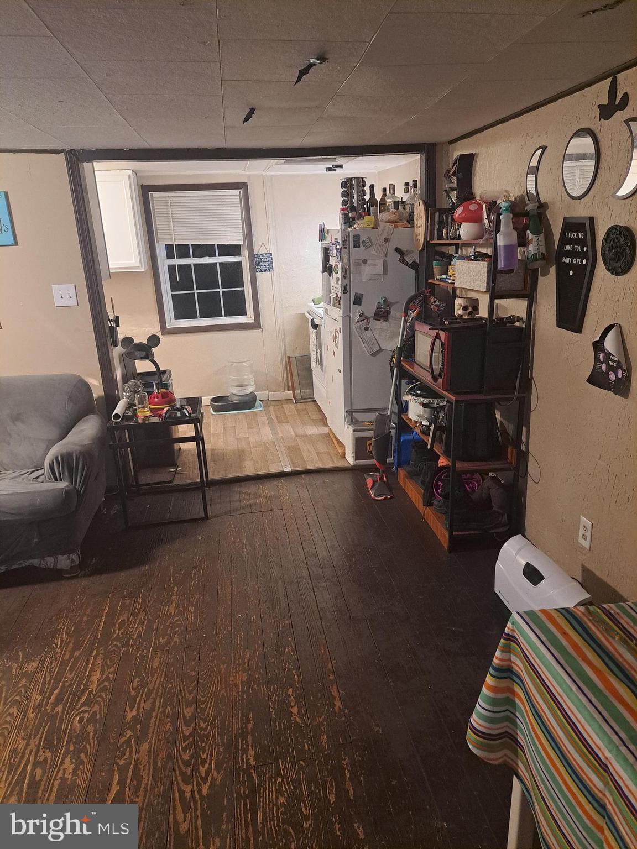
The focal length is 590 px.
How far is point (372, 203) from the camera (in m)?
3.831
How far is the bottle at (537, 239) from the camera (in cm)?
240.1
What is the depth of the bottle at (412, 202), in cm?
380.2
